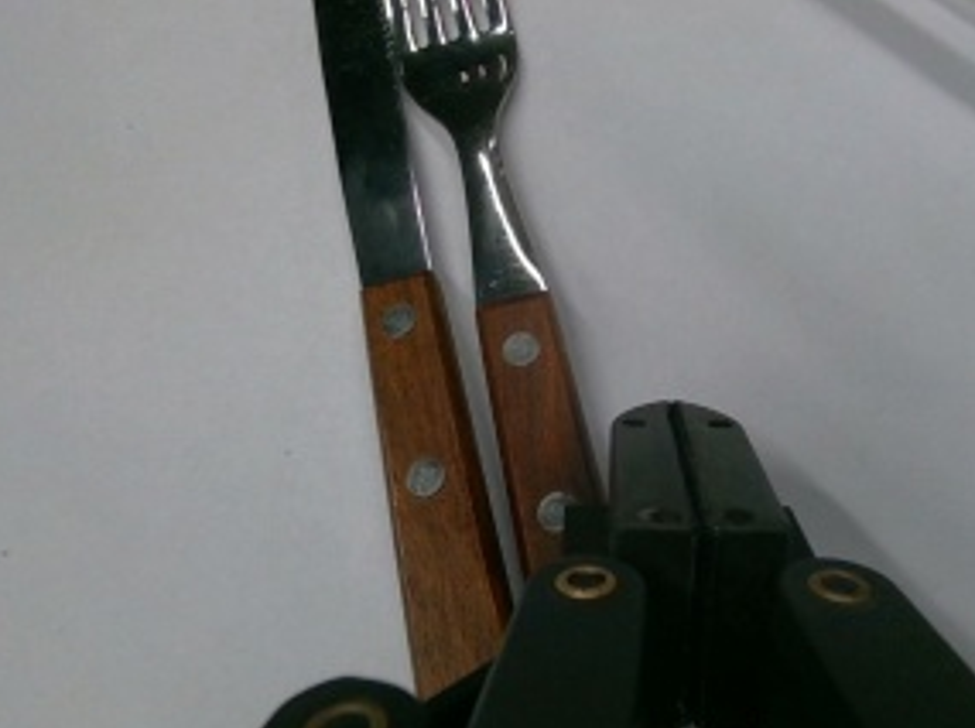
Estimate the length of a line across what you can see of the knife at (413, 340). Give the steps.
Real size ~ 1.3 cm
Edge pixels: (368, 347), (449, 335)
Apparent size = sqrt((449 - 368)**2 + (347 - 335)**2) = 82 px
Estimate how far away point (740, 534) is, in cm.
7.2
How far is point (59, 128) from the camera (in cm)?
15.1
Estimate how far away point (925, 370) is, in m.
0.12
